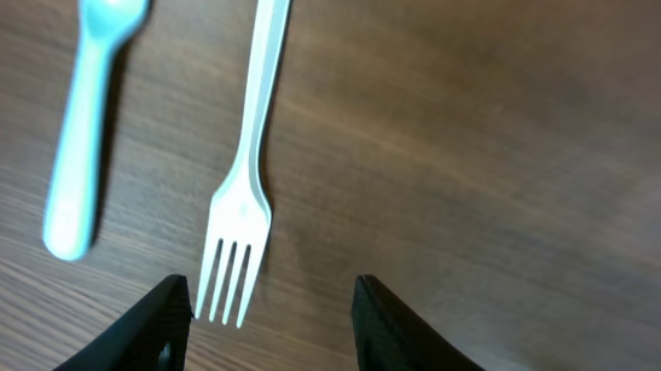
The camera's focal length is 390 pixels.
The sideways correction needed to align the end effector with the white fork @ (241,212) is 14 millimetres to the left.
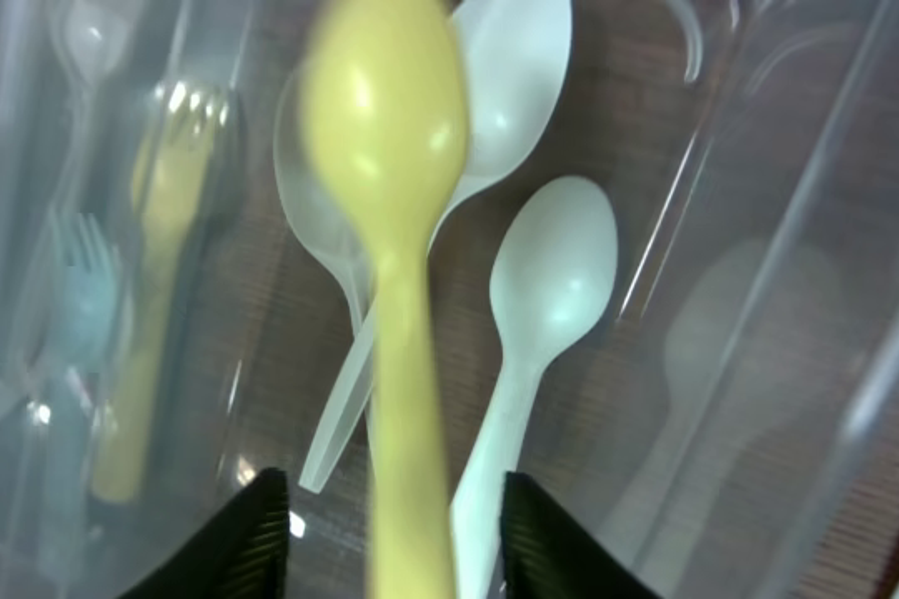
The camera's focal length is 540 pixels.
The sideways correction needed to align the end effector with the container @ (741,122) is 97 millimetres to the right.
